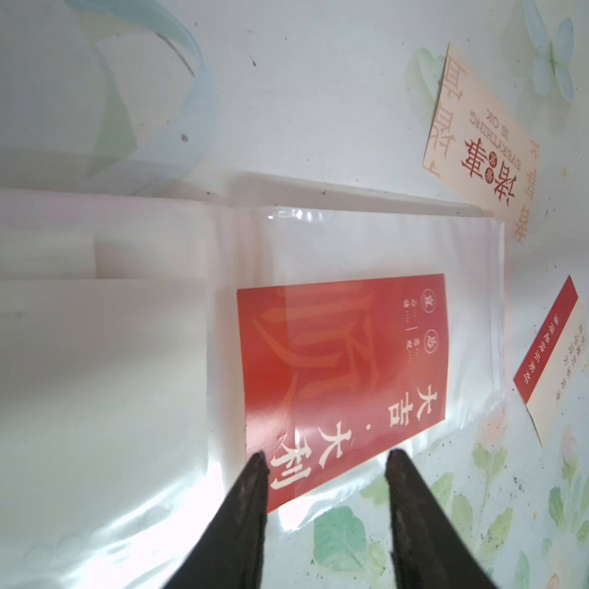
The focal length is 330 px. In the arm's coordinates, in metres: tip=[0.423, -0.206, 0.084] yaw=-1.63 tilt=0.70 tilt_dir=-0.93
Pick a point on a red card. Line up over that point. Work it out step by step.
Red card: pixel (343, 346)
Where the gripper would land: (261, 405)
Offset right in the image ≈ 0.044 m
Offset up in the image ≈ 0.018 m
Image right, in the arm's axes = (cos(yaw), sin(yaw)) = (cos(-1.63), sin(-1.63)) = (-0.059, -0.998)
Image up, in the arm's axes = (-sin(yaw), cos(yaw)) = (0.998, -0.059)
Move = offset right × image right + offset up × image up = 0.044 × (-0.059, -0.998) + 0.018 × (0.998, -0.059) = (0.015, -0.045) m
New position = tip + move = (0.423, -0.206) + (0.015, -0.045) = (0.438, -0.251) m
Length of the move = √(0.015² + (-0.045)²) = 0.047 m
Lined up already (within 0.02 m)? 0.047 ≥ 0.02, so no
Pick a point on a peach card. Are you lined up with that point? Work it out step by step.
Peach card: pixel (481, 154)
Where the gripper would land: (261, 405)
Offset right in the image ≈ 0.191 m
Offset up in the image ≈ 0.139 m
Image right, in the arm's axes = (cos(yaw), sin(yaw)) = (cos(-1.63), sin(-1.63)) = (-0.059, -0.998)
Image up, in the arm's axes = (-sin(yaw), cos(yaw)) = (0.998, -0.059)
Move = offset right × image right + offset up × image up = 0.191 × (-0.059, -0.998) + 0.139 × (0.998, -0.059) = (0.127, -0.199) m
New position = tip + move = (0.423, -0.206) + (0.127, -0.199) = (0.550, -0.405) m
Length of the move = √(0.127² + (-0.199)²) = 0.236 m
Lined up (within 0.02 m)? 0.236 ≥ 0.02, so no
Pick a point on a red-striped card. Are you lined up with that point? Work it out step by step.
Red-striped card: pixel (549, 366)
Where the gripper would land: (261, 405)
Offset right in the image ≈ 0.307 m
Offset up in the image ≈ -0.037 m (measured parallel to the ground, though from here the point appears above the landing spot)
Image right, in the arm's axes = (cos(yaw), sin(yaw)) = (cos(-1.63), sin(-1.63)) = (-0.059, -0.998)
Image up, in the arm's axes = (-sin(yaw), cos(yaw)) = (0.998, -0.059)
Move = offset right × image right + offset up × image up = 0.307 × (-0.059, -0.998) + (-0.037) × (0.998, -0.059) = (-0.055, -0.304) m
New position = tip + move = (0.423, -0.206) + (-0.055, -0.304) = (0.368, -0.510) m
Length of the move = √((-0.055)² + (-0.304)²) = 0.309 m
Lined up (within 0.02 m)? 0.309 ≥ 0.02, so no
